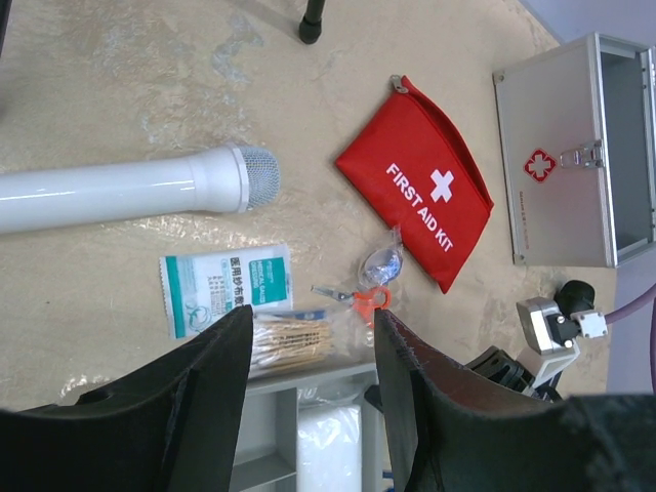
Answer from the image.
Is the teal gauze packet at (227, 286) less than 400 millimetres from the gripper's fingertips?
yes

What lateral offset separates the white tube from the gripper's fingertips, in millimetres? Leave out the unit. Count right as positive.
-111

The cotton swab packet at (292, 342) — left of the gripper or not?
yes

Give the lateral move that would center the gripper on the silver metal case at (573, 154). I need it in millimetres. Leave out the unit. Positive means right.
275

